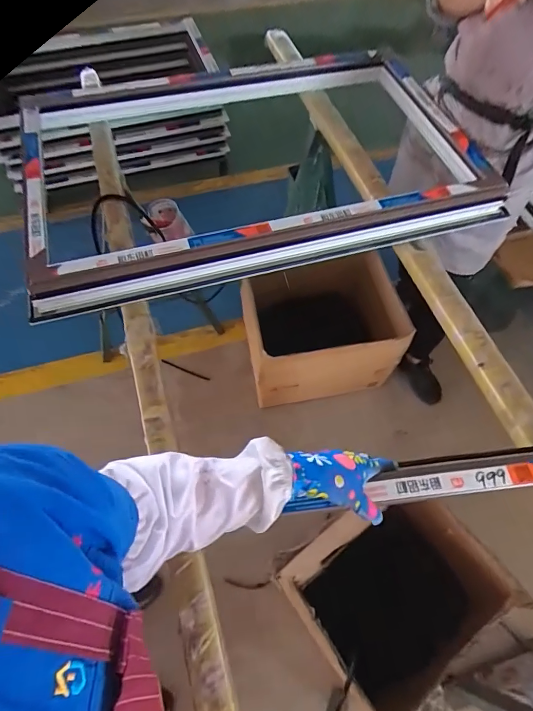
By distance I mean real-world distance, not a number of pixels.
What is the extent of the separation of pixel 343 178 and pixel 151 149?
1049 millimetres

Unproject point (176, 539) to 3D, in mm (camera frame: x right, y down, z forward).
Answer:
(-96, 197, 432)

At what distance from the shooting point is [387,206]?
2.645 feet

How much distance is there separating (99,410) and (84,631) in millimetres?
1465

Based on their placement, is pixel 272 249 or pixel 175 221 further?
pixel 175 221

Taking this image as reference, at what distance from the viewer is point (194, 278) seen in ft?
2.545

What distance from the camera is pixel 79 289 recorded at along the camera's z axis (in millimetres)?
714

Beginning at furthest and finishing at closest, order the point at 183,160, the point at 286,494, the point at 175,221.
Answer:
the point at 183,160 > the point at 175,221 > the point at 286,494

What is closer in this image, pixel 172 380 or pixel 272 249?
pixel 272 249

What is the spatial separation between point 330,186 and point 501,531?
4.650ft

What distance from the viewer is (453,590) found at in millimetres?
1016

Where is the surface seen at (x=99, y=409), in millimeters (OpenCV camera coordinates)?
(-660, 212, 1593)

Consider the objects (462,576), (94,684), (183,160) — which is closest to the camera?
(94,684)

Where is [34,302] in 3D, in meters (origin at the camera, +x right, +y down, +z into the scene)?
(-0.417, -0.095, 0.723)

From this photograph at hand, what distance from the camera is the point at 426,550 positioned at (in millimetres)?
1058

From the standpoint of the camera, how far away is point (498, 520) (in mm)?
1543

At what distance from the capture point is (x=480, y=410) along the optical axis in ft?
4.902

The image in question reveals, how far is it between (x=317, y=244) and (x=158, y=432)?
47.2 cm

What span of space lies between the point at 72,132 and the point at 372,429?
169.4 cm

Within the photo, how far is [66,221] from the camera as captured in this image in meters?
1.727

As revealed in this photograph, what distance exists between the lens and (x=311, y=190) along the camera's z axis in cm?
135.6

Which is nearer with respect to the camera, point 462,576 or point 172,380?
point 462,576

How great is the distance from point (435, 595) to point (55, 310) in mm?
1116
